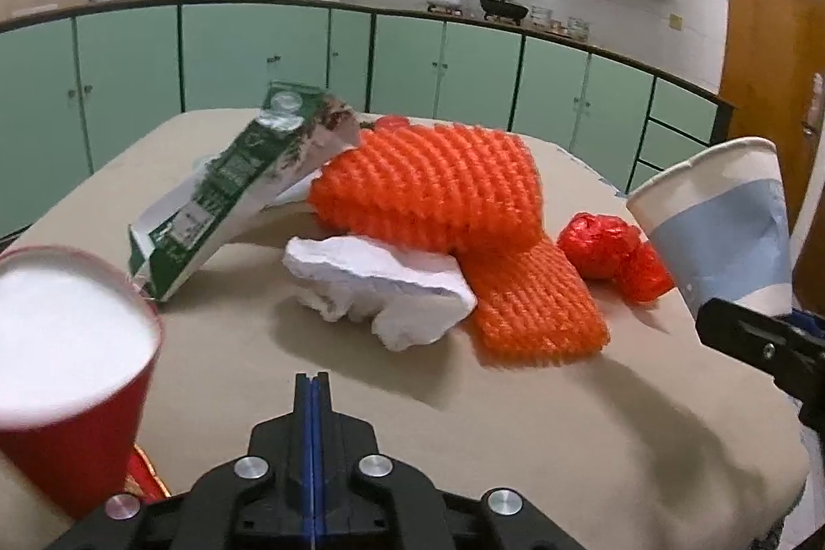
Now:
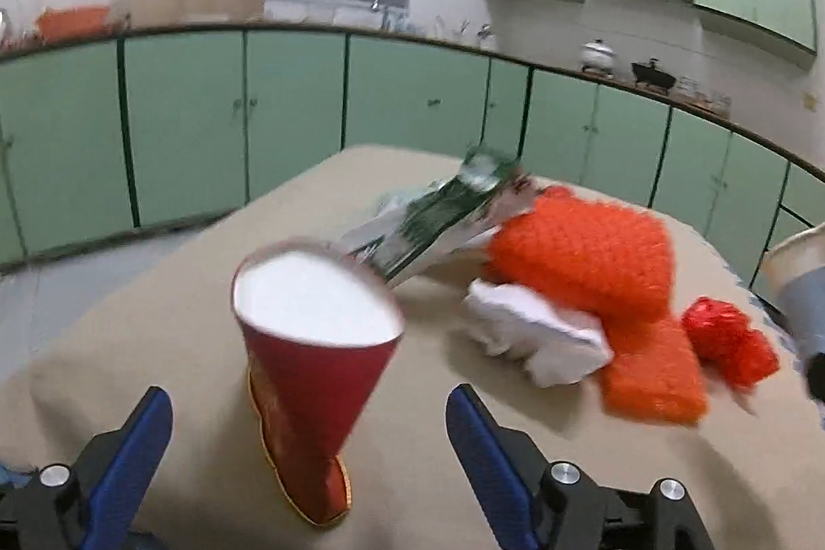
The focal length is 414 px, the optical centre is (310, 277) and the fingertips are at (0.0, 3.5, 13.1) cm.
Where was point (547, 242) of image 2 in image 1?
[378, 180]
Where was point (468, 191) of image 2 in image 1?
[269, 136]
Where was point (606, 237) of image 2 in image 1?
[449, 164]
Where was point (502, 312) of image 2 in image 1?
[328, 271]
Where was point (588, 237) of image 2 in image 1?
[427, 167]
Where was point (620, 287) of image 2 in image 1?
[475, 218]
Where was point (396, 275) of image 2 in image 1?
[200, 250]
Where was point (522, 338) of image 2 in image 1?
[361, 297]
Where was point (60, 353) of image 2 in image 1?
out of view
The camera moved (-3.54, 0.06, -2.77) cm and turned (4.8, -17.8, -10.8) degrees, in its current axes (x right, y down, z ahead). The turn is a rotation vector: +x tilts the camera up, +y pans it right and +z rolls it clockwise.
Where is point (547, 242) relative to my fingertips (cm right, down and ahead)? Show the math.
In image 1: (378, 180)
Lens distortion: too large to triangulate
Depth ≈ 19.7 cm
Right of the camera ≈ 12.8 cm
Down from the camera ≈ -1.9 cm
From the fingertips = (right, down, depth) − fingertips = (12.8, -1.9, 19.7) − (0.0, 3.5, 13.1) = (12.8, -5.4, 6.6) cm
Between the fingers? no
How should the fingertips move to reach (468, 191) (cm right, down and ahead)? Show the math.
In image 1: (269, 136)
Lens distortion: too large to triangulate
Depth ≈ 19.6 cm
Right of the camera ≈ 8.0 cm
Down from the camera ≈ -4.3 cm
From the fingertips = (right, down, depth) − fingertips = (8.0, -4.3, 19.6) − (0.0, 3.5, 13.1) = (8.0, -7.8, 6.5) cm
Between the fingers? no
